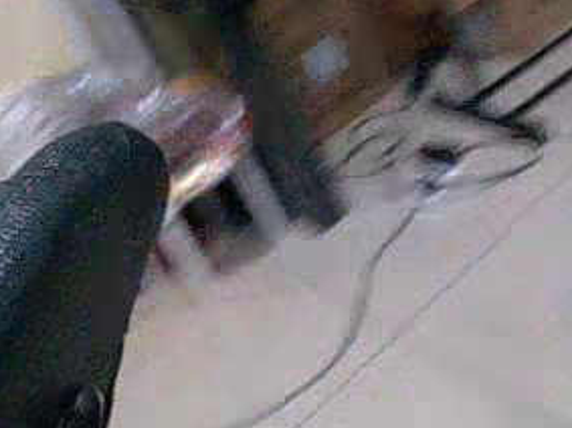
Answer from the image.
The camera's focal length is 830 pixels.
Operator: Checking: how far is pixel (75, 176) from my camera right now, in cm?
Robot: 8.2
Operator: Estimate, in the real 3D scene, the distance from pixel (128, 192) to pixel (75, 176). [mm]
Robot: 10
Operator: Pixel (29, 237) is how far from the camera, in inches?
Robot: 2.8
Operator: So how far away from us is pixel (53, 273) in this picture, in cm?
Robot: 7.3
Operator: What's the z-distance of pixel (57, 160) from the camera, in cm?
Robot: 9.0
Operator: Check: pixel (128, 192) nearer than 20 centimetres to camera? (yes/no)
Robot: yes
